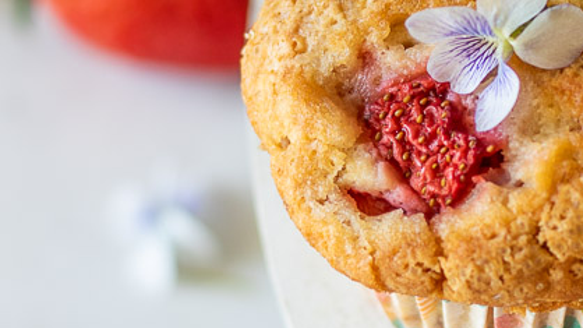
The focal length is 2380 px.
Determine whether the edible violet flower at [501, 36] is positioned at a distance of less than 60 cm from the camera. Yes or no? -> yes
Depth to the point at [81, 256], please. Measure in centimeters. Number only. -> 46.9
Camera distance of the strawberry muffin at [512, 103] in centimeters? Number only. -> 32.6
If you measured straight from the edible violet flower at [501, 36] to the strawberry muffin at [512, 103] with a ruler, what would you get in centimeters? Number only. -> 1.0
How far does the baked strawberry piece at [431, 140] lie from the point of view of this shot in centimeters? Number only. -> 33.1
Camera-to-point at [455, 285] range in centimeters? Number only. -> 32.9
I want to know how far the point at [359, 74] is from the camera. Measure in centimeters. Number only. -> 34.0
